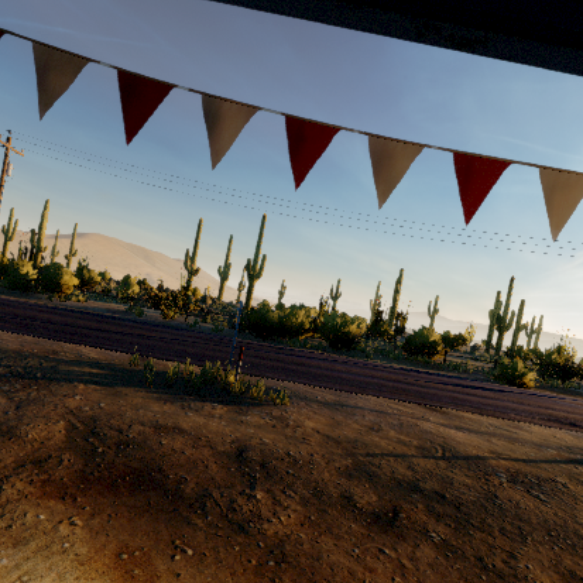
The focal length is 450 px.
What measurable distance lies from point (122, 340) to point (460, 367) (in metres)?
17.7

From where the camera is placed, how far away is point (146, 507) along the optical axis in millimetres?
4001

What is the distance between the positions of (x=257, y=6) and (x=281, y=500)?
440 cm

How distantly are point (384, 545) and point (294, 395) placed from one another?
208 inches

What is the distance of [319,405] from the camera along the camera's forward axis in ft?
30.0

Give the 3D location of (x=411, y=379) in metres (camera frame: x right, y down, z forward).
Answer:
(4.14, 3.12, 16.08)

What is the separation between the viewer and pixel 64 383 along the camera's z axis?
724 centimetres

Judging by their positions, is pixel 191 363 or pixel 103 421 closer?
pixel 103 421

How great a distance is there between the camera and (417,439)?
808 centimetres

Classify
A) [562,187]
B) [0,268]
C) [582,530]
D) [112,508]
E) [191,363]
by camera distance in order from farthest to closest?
1. [0,268]
2. [191,363]
3. [582,530]
4. [112,508]
5. [562,187]

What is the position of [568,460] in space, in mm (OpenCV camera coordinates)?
(5126, 3198, 8722)

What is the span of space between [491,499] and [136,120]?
6045 mm

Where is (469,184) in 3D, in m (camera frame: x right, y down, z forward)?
(1.02, -0.61, 2.76)

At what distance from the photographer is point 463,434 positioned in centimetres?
910

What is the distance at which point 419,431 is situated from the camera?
8.61 metres

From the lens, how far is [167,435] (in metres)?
5.82

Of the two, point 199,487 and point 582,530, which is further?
point 582,530

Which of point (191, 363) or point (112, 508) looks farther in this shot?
point (191, 363)

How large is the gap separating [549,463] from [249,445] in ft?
18.6

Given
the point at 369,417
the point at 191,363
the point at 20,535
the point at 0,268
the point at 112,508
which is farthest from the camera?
the point at 0,268

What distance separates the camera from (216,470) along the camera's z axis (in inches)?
201

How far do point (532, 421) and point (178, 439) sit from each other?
9.68m

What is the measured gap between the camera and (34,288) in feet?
72.1
